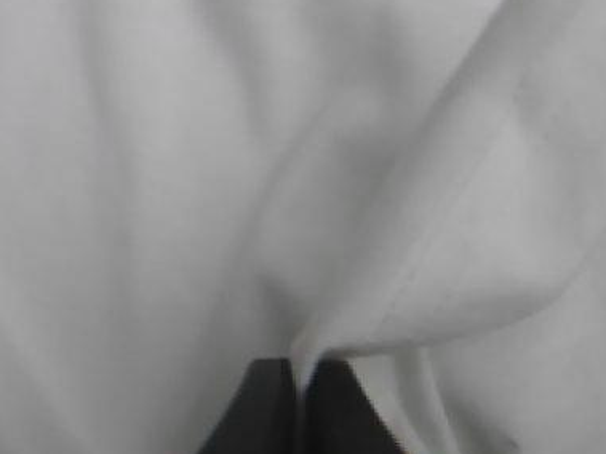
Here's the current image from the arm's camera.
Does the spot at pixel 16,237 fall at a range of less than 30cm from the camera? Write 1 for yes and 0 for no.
1
